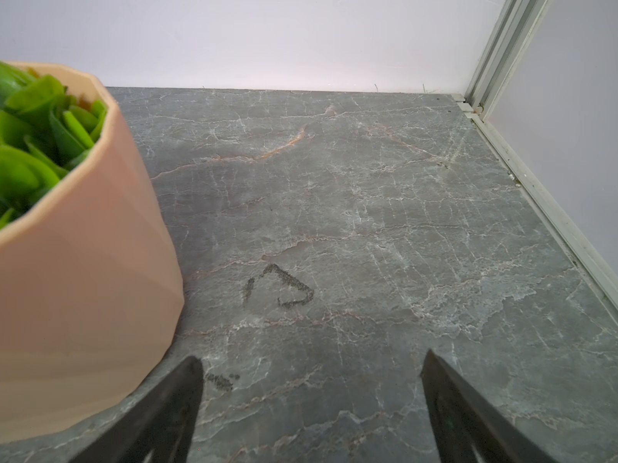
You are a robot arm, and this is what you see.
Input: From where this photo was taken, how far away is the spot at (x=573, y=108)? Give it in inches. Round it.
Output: 11 in
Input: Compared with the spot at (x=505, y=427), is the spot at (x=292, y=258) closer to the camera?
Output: no
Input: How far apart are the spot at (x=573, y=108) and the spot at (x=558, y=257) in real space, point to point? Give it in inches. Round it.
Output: 7 in
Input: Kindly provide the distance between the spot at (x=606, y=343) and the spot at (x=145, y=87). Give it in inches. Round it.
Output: 21 in
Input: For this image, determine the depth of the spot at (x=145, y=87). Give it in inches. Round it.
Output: 15 in
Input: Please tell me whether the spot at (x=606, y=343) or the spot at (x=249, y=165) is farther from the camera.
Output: the spot at (x=249, y=165)
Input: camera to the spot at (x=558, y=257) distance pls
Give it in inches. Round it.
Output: 8 in
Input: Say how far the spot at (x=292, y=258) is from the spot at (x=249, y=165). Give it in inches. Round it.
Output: 5 in
